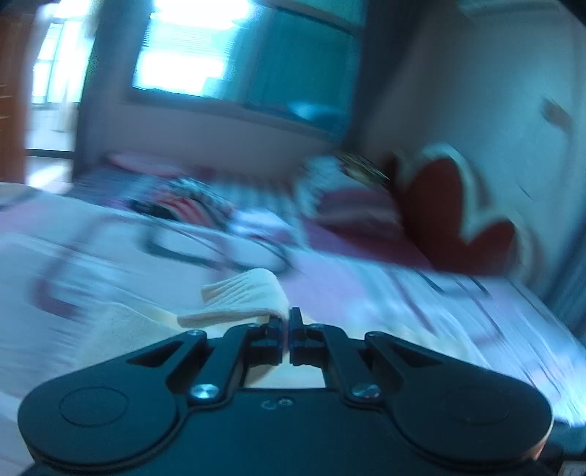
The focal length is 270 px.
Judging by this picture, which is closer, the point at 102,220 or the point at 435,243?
the point at 102,220

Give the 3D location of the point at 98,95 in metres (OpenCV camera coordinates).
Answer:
(-1.279, -1.046, 1.302)

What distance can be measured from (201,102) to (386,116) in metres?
1.33

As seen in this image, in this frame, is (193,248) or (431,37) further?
(431,37)

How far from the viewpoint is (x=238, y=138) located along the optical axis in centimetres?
174.2

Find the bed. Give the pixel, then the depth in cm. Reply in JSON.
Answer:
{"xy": [92, 256], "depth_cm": 31.4}

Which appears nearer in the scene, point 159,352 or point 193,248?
point 159,352

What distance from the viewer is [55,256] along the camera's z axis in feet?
0.92

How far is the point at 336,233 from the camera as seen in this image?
1339mm

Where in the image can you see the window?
[190,48]

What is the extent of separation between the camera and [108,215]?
0.41 metres

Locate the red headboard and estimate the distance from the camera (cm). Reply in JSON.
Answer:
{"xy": [451, 216], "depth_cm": 122.0}

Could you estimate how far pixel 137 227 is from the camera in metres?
0.41

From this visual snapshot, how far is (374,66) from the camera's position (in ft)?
5.11

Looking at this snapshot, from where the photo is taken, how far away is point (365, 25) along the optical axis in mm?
1383

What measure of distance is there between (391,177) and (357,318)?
64.56 inches

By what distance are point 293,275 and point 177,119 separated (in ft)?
5.44

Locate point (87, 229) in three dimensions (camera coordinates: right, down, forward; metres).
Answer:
(-0.324, -0.032, 0.359)

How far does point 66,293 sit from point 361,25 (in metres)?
2.15

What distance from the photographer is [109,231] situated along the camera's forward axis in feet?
1.24
